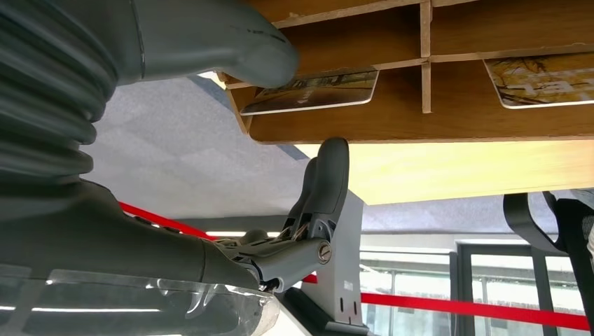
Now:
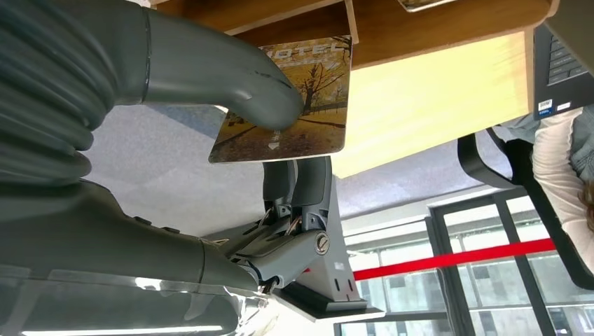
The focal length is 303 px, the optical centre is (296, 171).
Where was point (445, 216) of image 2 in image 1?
[473, 256]
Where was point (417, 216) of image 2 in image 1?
[442, 249]
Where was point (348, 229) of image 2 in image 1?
[366, 244]
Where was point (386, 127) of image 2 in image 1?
[428, 167]
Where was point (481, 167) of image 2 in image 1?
[526, 222]
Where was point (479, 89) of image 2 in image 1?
[547, 150]
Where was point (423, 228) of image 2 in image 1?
[446, 262]
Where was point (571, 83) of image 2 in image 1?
out of view
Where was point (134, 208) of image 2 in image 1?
[166, 178]
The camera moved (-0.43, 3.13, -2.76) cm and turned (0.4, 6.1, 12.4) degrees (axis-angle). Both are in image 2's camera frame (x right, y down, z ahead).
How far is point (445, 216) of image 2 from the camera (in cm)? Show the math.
Match in image 1: (473, 256)
Lens distortion: small
Corrected for the turn = (473, 256) rotated by (-0.4, -6.1, -12.4) degrees = (446, 219)
Parallax in y = 219 - 216 = 3 px, too small to triangulate
Depth: about 388.8 cm
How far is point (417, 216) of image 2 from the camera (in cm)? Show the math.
Match in image 1: (442, 249)
Lens distortion: small
Corrected for the turn = (442, 249) rotated by (-0.4, -6.1, -12.4) degrees = (417, 219)
Parallax in y = 219 - 216 = 3 px, too small to triangulate
Depth: about 370.9 cm
